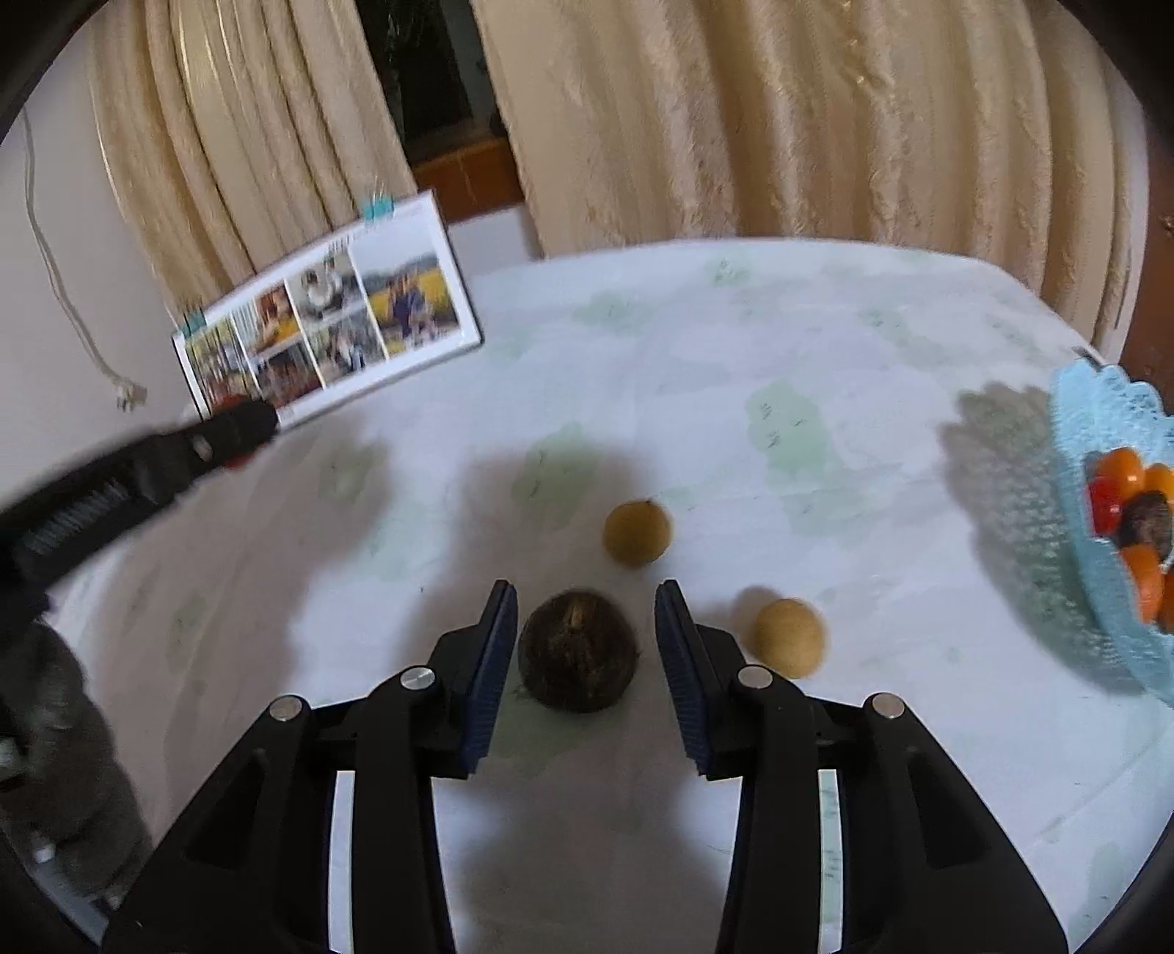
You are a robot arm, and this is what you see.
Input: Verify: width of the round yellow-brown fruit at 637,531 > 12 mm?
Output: Yes.
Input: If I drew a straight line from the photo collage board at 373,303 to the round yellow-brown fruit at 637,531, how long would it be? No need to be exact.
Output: About 299 mm.
